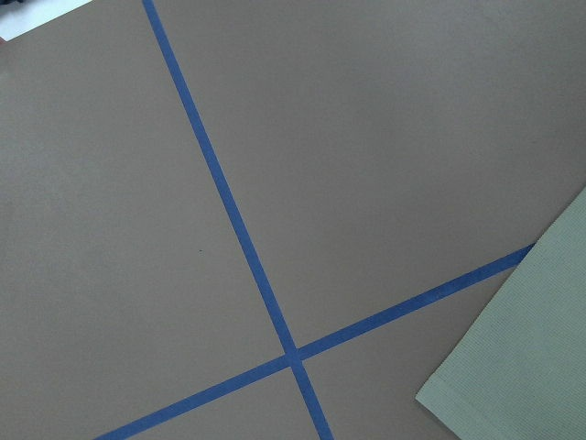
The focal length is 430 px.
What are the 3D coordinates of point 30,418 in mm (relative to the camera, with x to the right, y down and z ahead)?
(-222, 165, 357)

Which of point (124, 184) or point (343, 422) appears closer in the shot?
point (343, 422)

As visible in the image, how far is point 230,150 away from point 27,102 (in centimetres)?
21.2

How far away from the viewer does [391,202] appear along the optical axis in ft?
1.183

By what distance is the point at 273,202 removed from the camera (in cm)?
37.1

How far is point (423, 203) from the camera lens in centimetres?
35.8

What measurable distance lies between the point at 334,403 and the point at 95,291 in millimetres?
225

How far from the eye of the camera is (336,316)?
347mm

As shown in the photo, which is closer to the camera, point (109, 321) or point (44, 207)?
point (109, 321)

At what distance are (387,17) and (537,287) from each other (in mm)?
269

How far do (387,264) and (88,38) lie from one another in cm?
36.4

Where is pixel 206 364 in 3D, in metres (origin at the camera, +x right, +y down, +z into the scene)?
(-0.072, 0.117, 0.351)

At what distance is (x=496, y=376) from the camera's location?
0.326 m

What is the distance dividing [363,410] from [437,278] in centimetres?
11.9

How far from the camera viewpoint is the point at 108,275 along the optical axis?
1.227 feet

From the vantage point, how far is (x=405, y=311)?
34.3cm

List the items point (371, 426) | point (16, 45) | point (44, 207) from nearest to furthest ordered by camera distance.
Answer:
point (371, 426) → point (44, 207) → point (16, 45)

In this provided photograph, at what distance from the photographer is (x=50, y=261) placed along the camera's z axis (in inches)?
15.04

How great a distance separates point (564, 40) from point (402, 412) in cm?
34.6

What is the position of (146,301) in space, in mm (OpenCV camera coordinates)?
(-127, 68, 366)

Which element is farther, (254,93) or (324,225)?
(254,93)

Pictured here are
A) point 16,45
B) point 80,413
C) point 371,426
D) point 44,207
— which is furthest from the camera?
point 16,45

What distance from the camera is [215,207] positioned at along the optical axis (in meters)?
0.376
